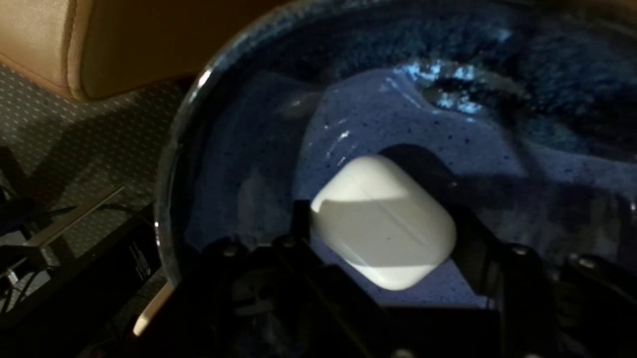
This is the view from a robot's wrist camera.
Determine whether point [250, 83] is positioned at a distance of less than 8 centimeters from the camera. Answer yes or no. No.
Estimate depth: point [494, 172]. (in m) 0.153 meters, roughly.
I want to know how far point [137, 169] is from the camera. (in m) Roughly 1.058 meters.
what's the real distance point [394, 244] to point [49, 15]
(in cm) Around 19.2 centimeters.
